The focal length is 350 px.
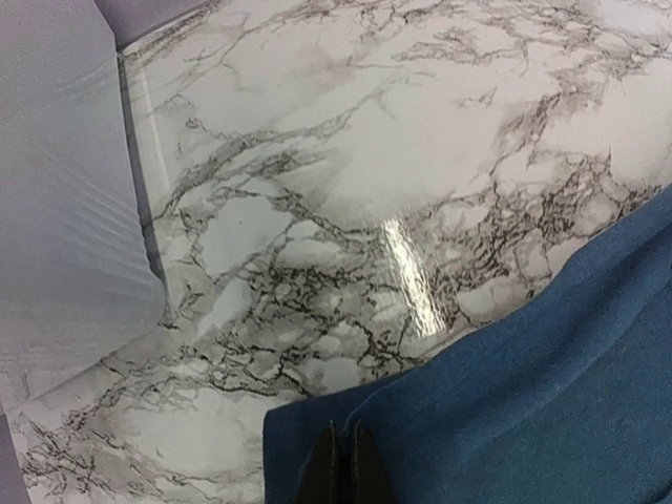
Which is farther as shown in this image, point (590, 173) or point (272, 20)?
point (272, 20)

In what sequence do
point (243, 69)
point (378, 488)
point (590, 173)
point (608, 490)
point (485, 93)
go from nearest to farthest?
point (378, 488)
point (608, 490)
point (590, 173)
point (485, 93)
point (243, 69)

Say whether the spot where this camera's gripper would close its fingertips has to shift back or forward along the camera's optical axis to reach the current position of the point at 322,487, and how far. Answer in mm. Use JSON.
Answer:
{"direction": "back", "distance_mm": 30}

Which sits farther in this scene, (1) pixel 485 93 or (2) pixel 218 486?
(1) pixel 485 93

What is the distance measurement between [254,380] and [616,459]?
8.37 inches

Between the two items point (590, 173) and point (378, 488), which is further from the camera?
point (590, 173)

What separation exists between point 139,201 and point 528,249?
0.246 metres

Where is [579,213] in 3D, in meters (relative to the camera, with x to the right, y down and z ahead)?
(0.142, -0.027, 0.179)

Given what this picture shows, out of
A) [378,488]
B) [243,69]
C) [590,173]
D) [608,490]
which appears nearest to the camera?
[378,488]

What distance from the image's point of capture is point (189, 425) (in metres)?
0.174

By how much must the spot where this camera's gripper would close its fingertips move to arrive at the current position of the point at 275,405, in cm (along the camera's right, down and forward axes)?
(-3.6, 2.4, 8.0)

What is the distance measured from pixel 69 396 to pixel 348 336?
20.3 cm

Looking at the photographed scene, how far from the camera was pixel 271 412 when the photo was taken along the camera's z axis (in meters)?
0.173

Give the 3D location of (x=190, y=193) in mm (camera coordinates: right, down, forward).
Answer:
(-96, -41, 208)

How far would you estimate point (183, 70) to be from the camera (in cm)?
23.8

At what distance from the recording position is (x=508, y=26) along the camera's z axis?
0.718 ft

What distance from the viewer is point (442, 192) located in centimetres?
19.1

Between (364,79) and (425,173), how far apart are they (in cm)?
8.1

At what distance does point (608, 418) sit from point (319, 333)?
17.2cm

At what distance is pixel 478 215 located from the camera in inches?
7.31

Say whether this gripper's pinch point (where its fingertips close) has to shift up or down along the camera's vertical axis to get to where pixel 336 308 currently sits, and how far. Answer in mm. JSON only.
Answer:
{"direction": "up", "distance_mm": 28}

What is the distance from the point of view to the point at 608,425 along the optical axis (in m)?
0.145

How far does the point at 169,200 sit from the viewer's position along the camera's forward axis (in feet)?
0.686

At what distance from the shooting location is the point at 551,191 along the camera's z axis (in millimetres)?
184

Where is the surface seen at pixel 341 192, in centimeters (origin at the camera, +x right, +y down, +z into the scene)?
(-0.1, -3.7, 19.7)

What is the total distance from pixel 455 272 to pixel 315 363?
0.284 feet

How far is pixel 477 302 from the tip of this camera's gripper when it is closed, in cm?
11.1
